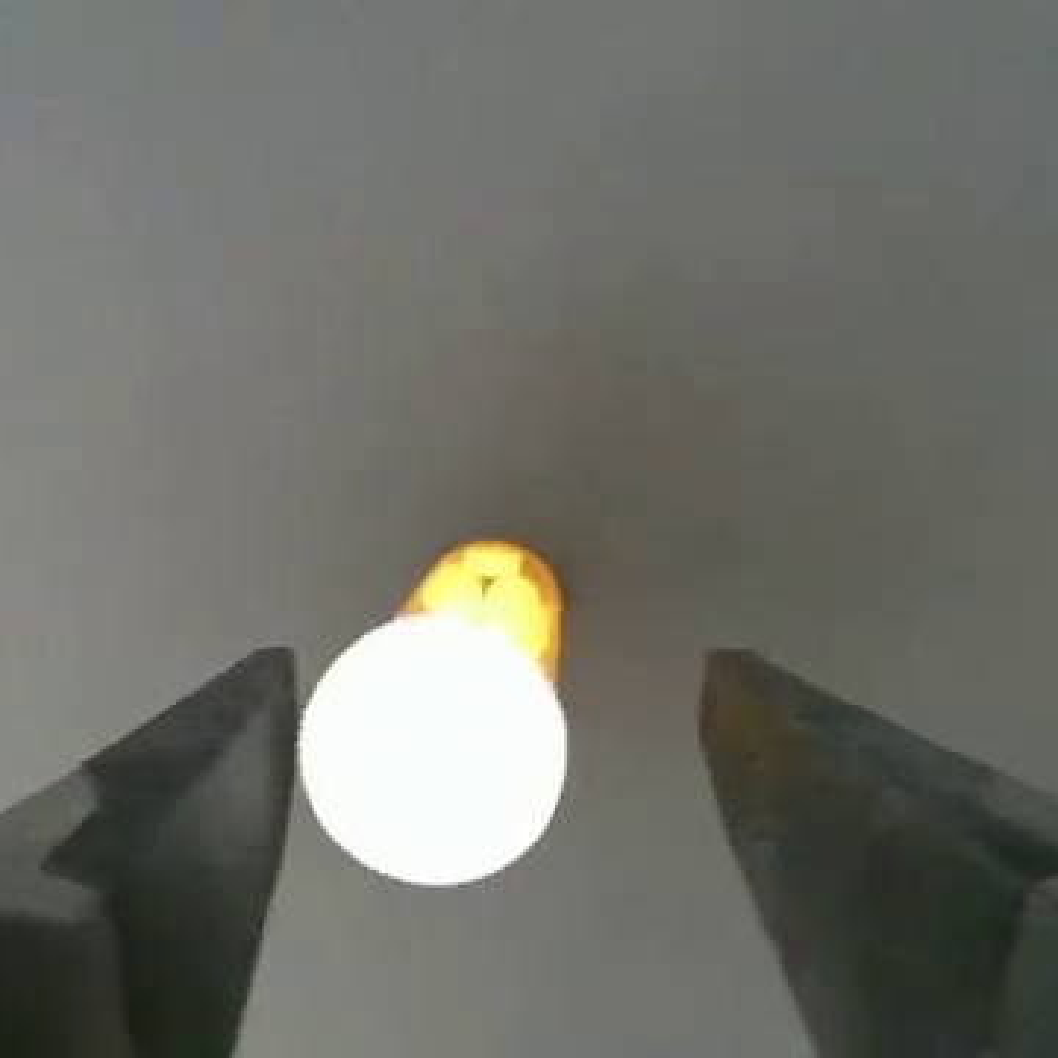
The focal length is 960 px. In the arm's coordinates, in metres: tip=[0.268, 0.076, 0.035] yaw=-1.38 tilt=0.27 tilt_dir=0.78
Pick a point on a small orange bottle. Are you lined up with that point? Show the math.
Small orange bottle: pixel (436, 733)
Where the gripper would land: (507, 705)
Offset right in the image: about -0.006 m
Offset up in the image: about 0.001 m
Image right, in the arm's axes = (cos(yaw), sin(yaw)) = (cos(-1.38), sin(-1.38)) = (0.190, -0.982)
Image up, in the arm's axes = (-sin(yaw), cos(yaw)) = (0.982, 0.190)
Move = offset right * image right + offset up * image up = -0.006 * (0.190, -0.982) + 0.001 * (0.982, 0.190) = (0.000, 0.006) m
Goal = tip + move = (0.268, 0.076) + (0.000, 0.006) = (0.268, 0.082) m
Distance to move = sqrt(0.000^2 + 0.006^2) = 0.006 m
Lined up (within 0.02 m)? 0.006 < 0.02, so yes
